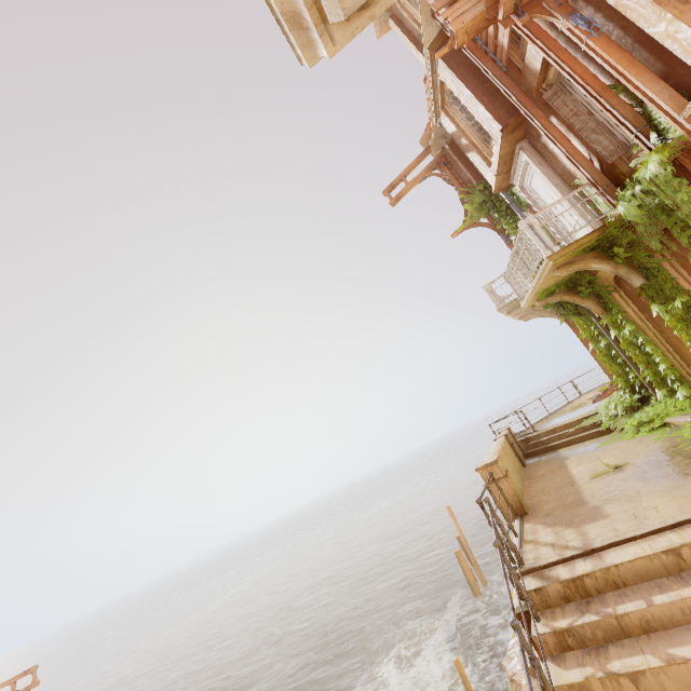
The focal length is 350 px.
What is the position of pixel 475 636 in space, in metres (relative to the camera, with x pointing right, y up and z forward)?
(7.35, -16.44, 19.52)

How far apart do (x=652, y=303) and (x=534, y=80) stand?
5913 millimetres

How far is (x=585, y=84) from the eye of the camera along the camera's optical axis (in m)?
6.58

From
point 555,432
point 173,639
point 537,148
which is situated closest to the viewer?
point 537,148

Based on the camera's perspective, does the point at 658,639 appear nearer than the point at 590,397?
Yes

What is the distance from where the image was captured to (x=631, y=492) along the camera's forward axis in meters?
5.79

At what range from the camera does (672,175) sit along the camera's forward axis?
5555 millimetres

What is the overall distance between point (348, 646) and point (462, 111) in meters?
33.6

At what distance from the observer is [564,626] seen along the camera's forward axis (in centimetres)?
400

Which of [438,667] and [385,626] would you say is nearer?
[438,667]

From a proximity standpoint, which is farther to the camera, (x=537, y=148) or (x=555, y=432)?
(x=555, y=432)

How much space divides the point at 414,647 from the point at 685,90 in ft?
87.2

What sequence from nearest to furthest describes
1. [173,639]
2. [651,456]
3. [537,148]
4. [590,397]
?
[651,456]
[537,148]
[590,397]
[173,639]

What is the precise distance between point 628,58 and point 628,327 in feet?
20.6

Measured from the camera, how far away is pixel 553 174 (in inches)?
368

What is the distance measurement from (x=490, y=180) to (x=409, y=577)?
116 ft

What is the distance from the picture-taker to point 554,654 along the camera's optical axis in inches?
157

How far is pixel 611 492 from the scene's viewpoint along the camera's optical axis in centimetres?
618

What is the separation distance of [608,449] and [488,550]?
89.3ft

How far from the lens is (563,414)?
52.3 ft

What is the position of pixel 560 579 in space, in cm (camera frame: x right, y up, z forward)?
(278, -302, 446)

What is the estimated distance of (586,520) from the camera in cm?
558

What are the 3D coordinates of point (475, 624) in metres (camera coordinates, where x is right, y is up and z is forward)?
(7.77, -16.66, 20.62)
